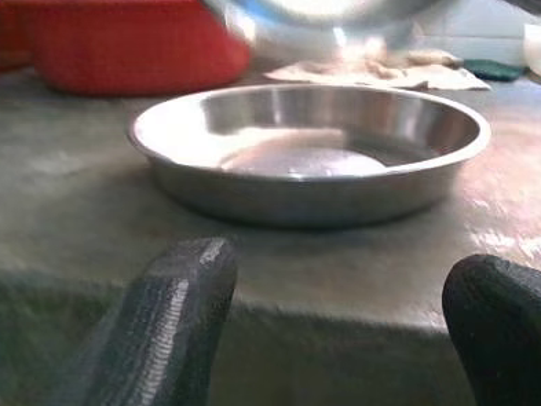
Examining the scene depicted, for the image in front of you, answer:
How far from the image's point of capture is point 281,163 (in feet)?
1.068

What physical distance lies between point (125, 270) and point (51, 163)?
0.157 m

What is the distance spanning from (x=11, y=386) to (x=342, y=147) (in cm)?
21.9

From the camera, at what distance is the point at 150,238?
0.242 m

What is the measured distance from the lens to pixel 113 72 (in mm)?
503

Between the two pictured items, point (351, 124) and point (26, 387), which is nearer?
point (26, 387)

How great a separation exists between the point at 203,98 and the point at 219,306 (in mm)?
270

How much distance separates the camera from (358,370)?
18.8 centimetres

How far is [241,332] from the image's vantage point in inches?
7.73

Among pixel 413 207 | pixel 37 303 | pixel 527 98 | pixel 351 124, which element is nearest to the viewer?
pixel 37 303

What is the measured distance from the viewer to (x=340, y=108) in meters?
0.362

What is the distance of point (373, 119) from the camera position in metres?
0.352

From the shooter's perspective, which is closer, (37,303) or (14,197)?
(37,303)

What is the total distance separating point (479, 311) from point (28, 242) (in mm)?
205

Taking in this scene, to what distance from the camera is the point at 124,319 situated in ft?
0.227

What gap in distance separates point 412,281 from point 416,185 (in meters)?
0.051

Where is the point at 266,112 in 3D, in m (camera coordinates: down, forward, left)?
(-0.059, 0.364, 0.002)

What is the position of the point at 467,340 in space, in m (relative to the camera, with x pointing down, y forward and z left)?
(0.024, 0.093, -0.034)

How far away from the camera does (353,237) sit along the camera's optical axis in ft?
0.779

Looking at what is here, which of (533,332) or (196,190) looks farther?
(196,190)

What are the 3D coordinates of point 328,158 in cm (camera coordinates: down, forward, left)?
(-2.6, 32.9, -3.5)

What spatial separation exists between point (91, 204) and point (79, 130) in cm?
15.3

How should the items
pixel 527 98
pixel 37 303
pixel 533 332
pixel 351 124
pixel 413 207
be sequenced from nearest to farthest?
1. pixel 533 332
2. pixel 37 303
3. pixel 413 207
4. pixel 351 124
5. pixel 527 98
